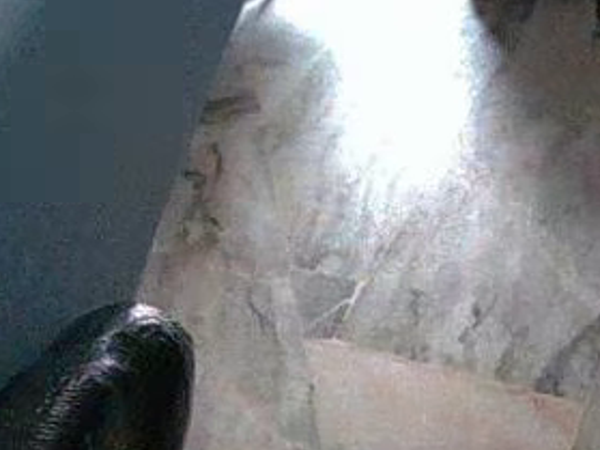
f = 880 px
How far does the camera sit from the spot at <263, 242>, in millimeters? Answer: 1122mm.
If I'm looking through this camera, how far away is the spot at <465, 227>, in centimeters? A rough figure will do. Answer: 105cm.
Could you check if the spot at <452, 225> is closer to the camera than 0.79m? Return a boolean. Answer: False
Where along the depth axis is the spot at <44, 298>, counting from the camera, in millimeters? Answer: 99mm.
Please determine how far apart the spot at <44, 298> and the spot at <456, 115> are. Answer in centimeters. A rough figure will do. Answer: 116cm.
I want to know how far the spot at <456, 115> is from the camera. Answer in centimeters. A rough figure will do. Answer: 122cm.
